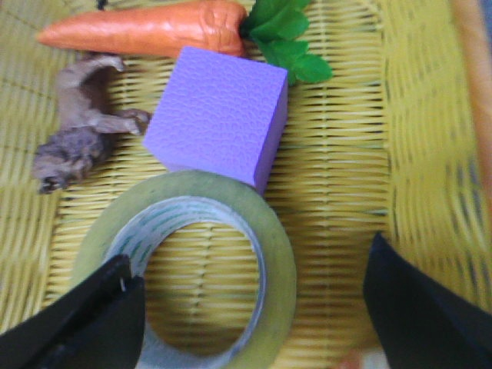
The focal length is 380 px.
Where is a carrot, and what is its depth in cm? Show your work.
Position in the image: (161, 30)
Edge pixels: (41, 32), (238, 27)
Span in pixels = √((238 − 41)² + (32 − 27)²) = 197 px
Real span ≈ 13.1 cm
Distance = focal length × real span / span in pixels = 380 × 13.1 / 197 = 25.3 cm
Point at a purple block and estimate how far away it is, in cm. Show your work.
Position in the image: (219, 119)
Edge pixels: (205, 170), (233, 57)
Span in pixels = √((233 − 205)² + (170 − 57)²) = 116 px
Real span ≈ 6.2 cm
Distance = focal length × real span / span in pixels = 380 × 6.2 / 116 = 20.3 cm
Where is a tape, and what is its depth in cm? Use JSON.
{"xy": [170, 201], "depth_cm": 20.0}
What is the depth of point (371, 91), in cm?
24.7
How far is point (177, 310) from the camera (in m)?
0.228
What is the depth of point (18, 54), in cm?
24.8
